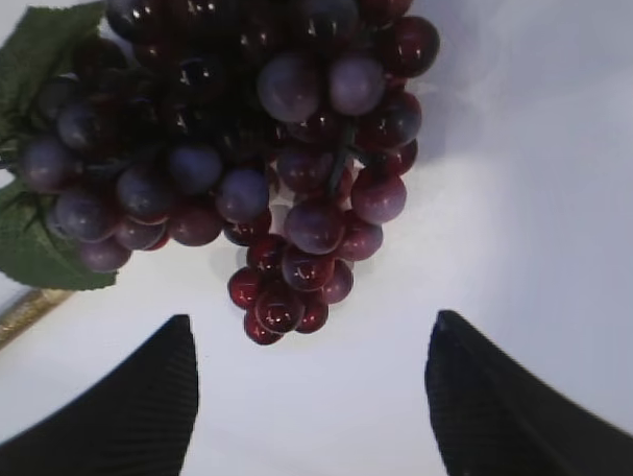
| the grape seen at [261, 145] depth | 16.9 cm |
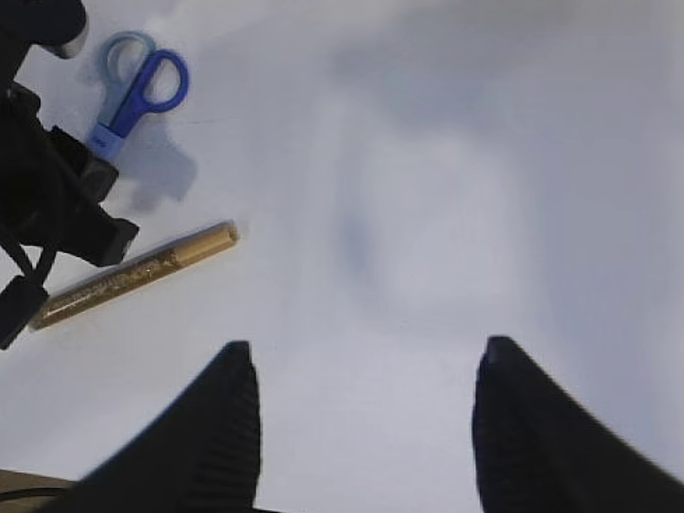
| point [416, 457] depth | 37.1 cm |
